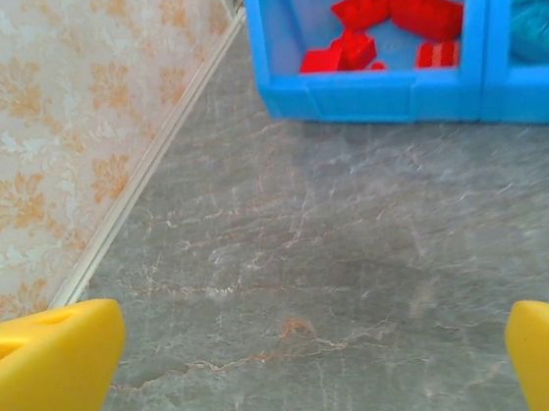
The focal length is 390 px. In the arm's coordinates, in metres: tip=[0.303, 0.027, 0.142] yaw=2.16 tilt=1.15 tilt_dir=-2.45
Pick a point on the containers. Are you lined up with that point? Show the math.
Containers: pixel (373, 98)
Going straight down, the gripper lands at: (377, 405)
Offset right in the picture ≈ 0.022 m
Offset up in the picture ≈ 0.173 m
Picture right, in the arm's axes = (cos(yaw), sin(yaw)) = (cos(2.16), sin(2.16)) = (-0.556, 0.831)
Picture up, in the arm's axes = (-sin(yaw), cos(yaw)) = (-0.831, -0.556)
Move = offset right * picture right + offset up * picture up = 0.022 * (-0.556, 0.831) + 0.173 * (-0.831, -0.556) = (-0.156, -0.078) m
New position = tip + move = (0.303, 0.027) + (-0.156, -0.078) = (0.147, -0.051) m
Length of the move = sqrt((-0.156)^2 + (-0.078)^2) = 0.174 m
Lined up (within 0.02 m)? 0.174 >= 0.02, so no
